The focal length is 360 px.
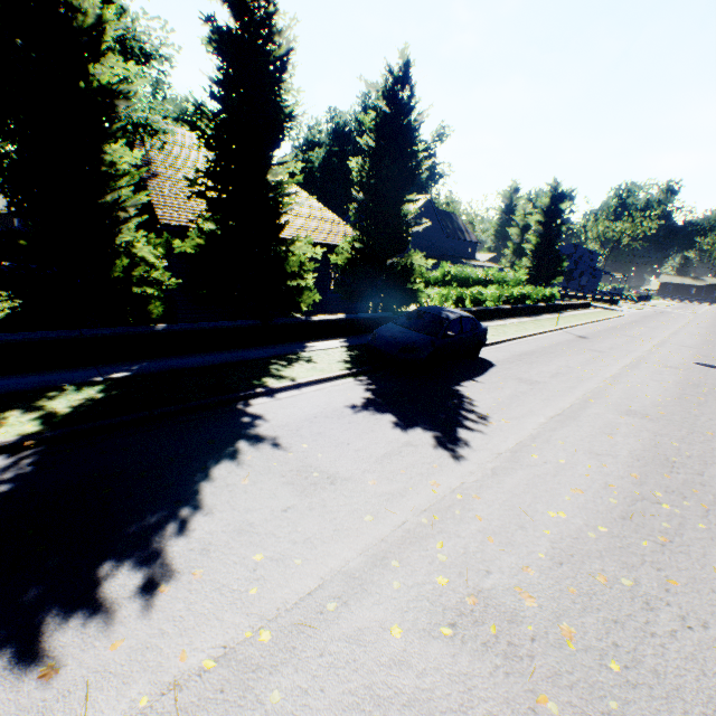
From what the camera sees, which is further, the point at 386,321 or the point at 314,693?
the point at 386,321

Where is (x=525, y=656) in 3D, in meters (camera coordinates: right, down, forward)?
(1.40, 2.49, 2.99)

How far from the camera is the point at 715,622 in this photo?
3477mm

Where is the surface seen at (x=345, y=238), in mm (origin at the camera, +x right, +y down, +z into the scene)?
(-609, -5642, 16953)

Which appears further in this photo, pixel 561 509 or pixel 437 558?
pixel 561 509

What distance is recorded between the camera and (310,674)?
8.88ft

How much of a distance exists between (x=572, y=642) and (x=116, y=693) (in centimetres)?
361

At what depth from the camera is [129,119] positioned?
42.6ft

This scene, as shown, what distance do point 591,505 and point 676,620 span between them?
1.70 meters

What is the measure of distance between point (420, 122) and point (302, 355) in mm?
11348

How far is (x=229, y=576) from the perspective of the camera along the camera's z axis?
3432 mm

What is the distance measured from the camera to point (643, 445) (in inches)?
280

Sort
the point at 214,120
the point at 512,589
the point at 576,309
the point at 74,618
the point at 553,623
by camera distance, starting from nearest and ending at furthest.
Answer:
the point at 74,618 < the point at 553,623 < the point at 512,589 < the point at 214,120 < the point at 576,309

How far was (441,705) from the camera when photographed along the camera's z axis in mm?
2598

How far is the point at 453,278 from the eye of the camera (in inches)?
1218

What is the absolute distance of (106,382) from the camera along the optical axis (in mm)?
7301

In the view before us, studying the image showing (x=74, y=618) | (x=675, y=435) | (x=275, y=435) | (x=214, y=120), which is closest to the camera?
(x=74, y=618)

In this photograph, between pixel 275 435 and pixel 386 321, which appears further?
pixel 386 321

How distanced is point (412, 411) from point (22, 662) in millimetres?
6293

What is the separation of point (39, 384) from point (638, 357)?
2038 cm

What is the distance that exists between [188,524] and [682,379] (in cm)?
1589

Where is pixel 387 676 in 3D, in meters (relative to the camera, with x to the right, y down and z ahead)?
(0.23, 2.44, 2.74)

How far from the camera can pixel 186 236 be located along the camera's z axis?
1274cm
